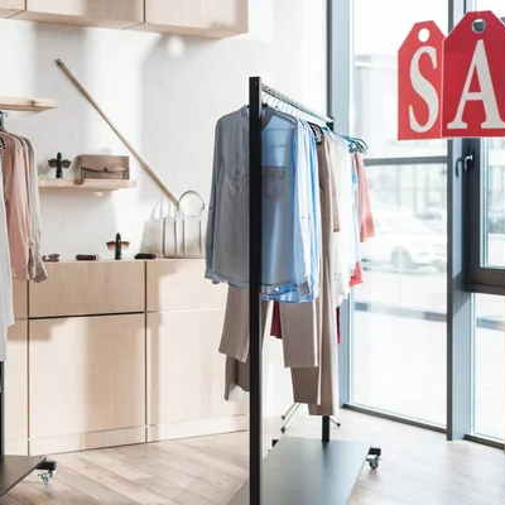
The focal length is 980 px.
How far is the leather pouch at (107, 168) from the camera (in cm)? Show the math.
Endpoints: (79, 166), (129, 167)
Real size ≈ 26.9 cm
Apparent size = √((129 - 79)² + (167 - 166)²) = 50 px
Depth = focal length × real size / apparent size = 980 × 26.9 / 50 = 527.2 cm
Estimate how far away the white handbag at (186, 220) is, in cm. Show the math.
Endpoints: (188, 190), (185, 258)
Real size ≈ 38.2 cm
Apparent size = √((188 - 185)² + (258 - 190)²) = 68 px
Depth = focal length × real size / apparent size = 980 × 38.2 / 68 = 550.5 cm
